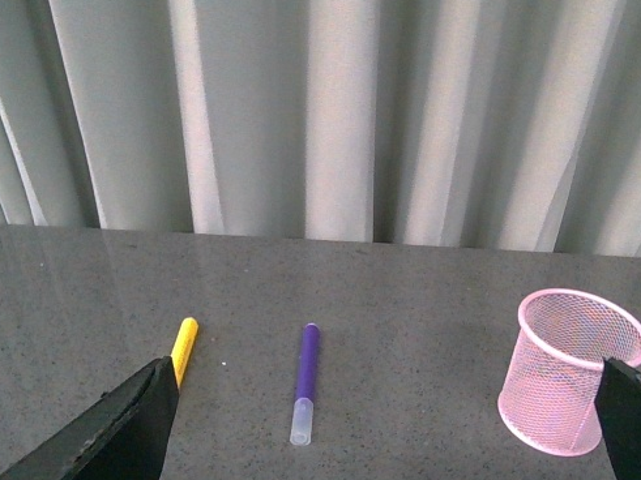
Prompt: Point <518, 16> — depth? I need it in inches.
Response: roughly 22.2 inches

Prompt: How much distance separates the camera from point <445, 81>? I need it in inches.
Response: roughly 22.3 inches

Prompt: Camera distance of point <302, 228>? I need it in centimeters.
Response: roughly 71.4 centimeters

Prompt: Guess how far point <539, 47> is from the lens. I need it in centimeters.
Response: roughly 57.0 centimeters

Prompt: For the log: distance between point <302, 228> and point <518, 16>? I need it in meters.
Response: roughly 0.360 meters

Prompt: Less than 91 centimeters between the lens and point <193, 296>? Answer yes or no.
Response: yes

